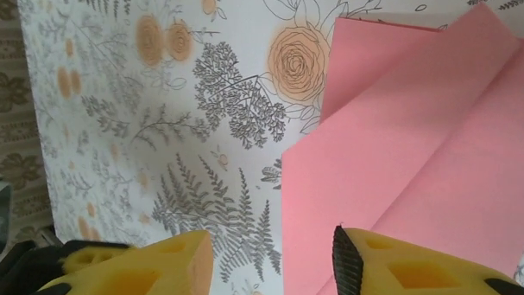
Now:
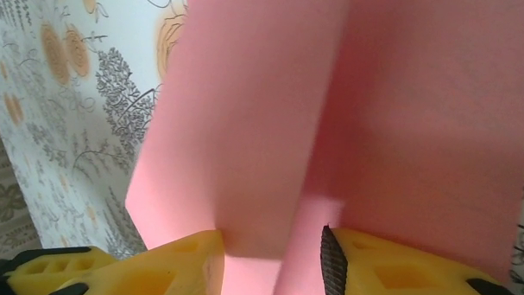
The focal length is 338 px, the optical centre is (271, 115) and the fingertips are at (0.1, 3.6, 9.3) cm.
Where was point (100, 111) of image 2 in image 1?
[190, 89]
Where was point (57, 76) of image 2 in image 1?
[145, 58]
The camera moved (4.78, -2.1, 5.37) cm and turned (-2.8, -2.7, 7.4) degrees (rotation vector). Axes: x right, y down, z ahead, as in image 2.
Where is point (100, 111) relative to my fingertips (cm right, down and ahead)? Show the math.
Same point in image 1: (190, 89)
Lens distortion: small
Without the rotation = (190, 89) rotated by (2.8, 2.7, -7.4) degrees = (203, 82)
Parallax in x = 203 - 100 = 103 px
Pixels from centre = 203 - 271 = -68 px
Depth = (focal length * move right - pixels from centre * move ahead) / parallax = (338 * 4.78 - (-68) * 5.37) / 103 = (1615.64 - (-365.16)) / 103 = 1980.8 / 103 = 19.2 cm
Right of the camera = (x - centre x) * depth / focal length = (100 - 271) * 19.2 / 338 = -9.7 cm
Down from the camera = (y - centre y) * depth / focal length = (111 - 115) * 19.2 / 338 = -0.2 cm
From the fingertips = (right, down, depth) - fingertips = (-9.7, -0.2, 19.2) - (0.1, 3.6, 9.3) = (-9.8, -3.8, 9.9) cm
Would the fingertips close on that exact spot? no
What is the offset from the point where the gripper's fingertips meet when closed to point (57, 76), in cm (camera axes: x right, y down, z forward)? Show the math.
Same point in image 1: (145, 58)
Lens distortion: small
Without the rotation = (145, 58) rotated by (2.8, 2.7, -7.4) degrees = (155, 58)
Parallax in x = 155 - 57 = 98 px
Pixels from centre = 155 - 271 = -116 px
Depth = (focal length * move right - pixels from centre * move ahead) / parallax = (338 * 4.78 - (-116) * 5.37) / 98 = (1615.64 - (-622.92)) / 98 = 2238.56 / 98 = 22.8 cm
Right of the camera ≈ -14.6 cm
Down from the camera ≈ -2.7 cm
From the fingertips = (right, down, depth) - fingertips = (-14.6, -2.7, 22.8) - (0.1, 3.6, 9.3) = (-14.7, -6.3, 13.5) cm
Would the fingertips close on that exact spot? no
